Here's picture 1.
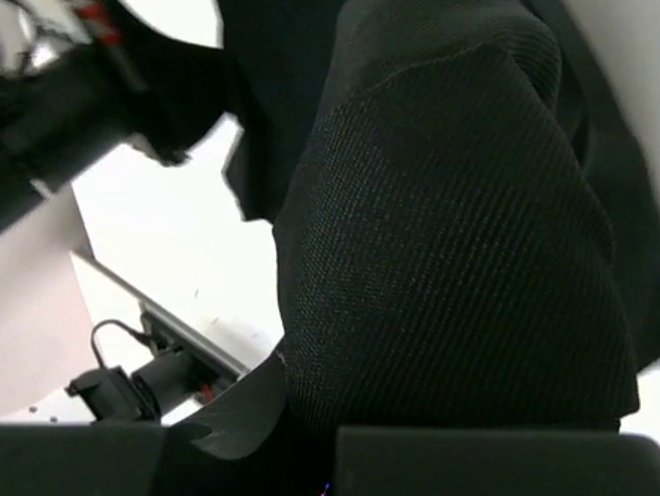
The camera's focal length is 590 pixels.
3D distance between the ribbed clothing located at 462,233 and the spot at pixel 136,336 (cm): 75.0
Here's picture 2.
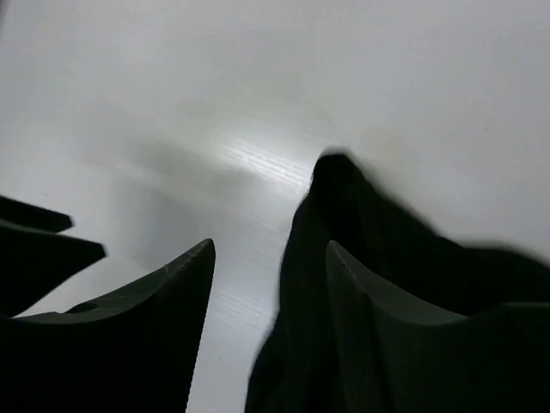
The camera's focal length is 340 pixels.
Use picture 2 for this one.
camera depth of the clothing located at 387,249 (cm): 31.0
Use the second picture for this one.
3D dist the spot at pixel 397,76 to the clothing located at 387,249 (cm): 16.2
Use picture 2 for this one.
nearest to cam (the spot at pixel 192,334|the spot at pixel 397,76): spot at pixel 192,334
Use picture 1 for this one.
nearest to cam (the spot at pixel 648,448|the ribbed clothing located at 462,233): spot at pixel 648,448
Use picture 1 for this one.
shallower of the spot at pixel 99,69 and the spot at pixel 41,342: spot at pixel 99,69
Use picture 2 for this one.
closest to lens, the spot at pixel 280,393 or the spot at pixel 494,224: spot at pixel 494,224
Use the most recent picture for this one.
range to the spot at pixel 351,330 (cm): 9.7
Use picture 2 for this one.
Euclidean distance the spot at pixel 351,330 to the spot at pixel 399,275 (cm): 22.8
